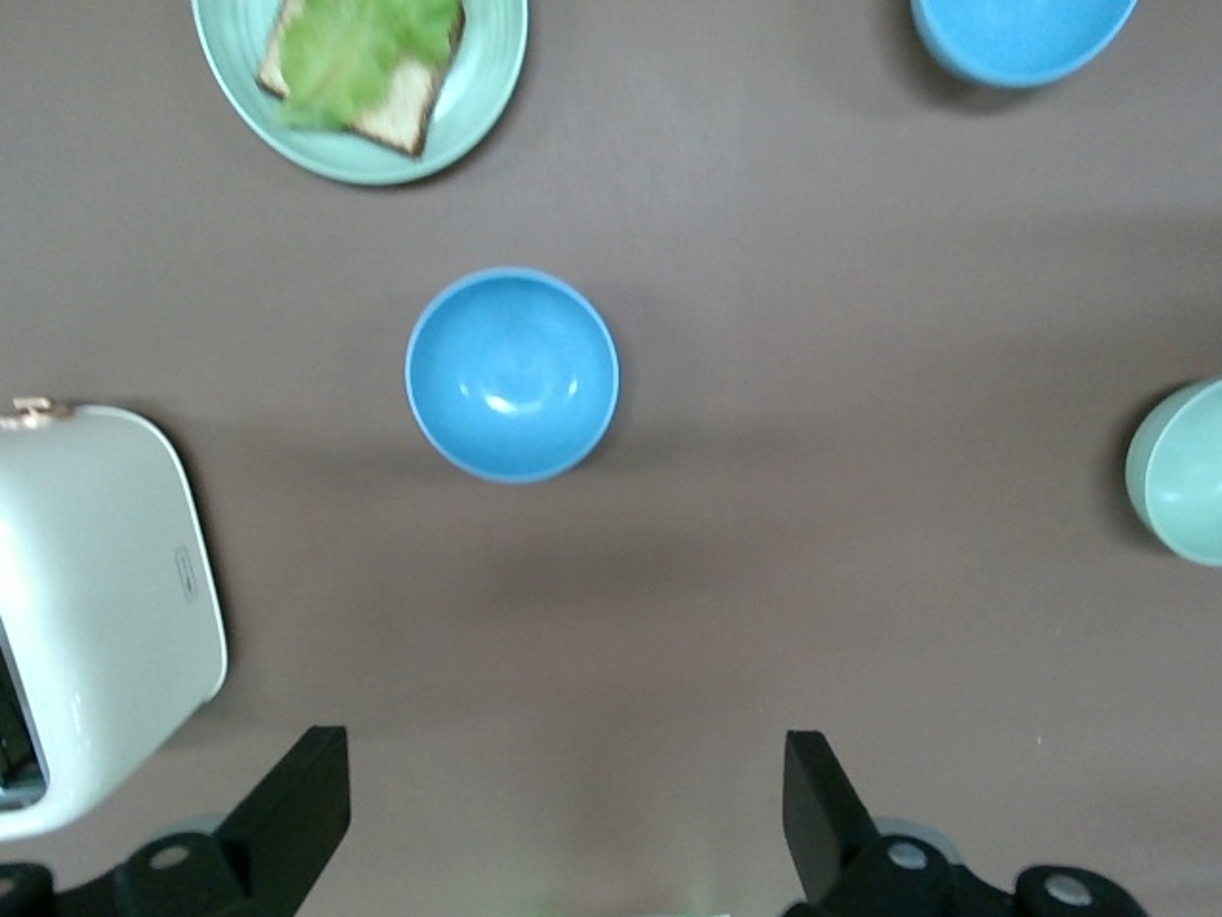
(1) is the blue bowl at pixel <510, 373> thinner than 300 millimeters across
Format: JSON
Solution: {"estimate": true}
